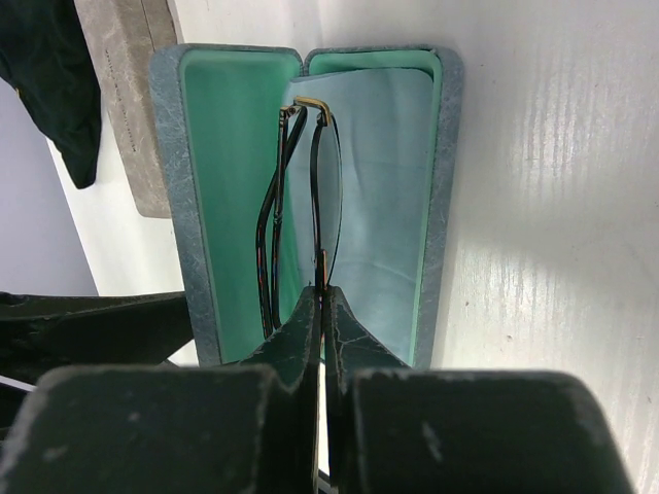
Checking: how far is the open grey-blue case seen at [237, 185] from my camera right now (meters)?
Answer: about 0.155 meters
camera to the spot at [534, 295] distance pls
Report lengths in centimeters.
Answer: about 14.6 centimeters
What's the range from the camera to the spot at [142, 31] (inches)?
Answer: about 9.5 inches
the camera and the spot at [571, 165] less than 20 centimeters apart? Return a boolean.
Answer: true
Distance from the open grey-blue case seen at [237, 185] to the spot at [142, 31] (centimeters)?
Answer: about 15.9 centimeters
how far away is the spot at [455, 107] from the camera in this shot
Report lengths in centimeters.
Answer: about 14.0 centimeters
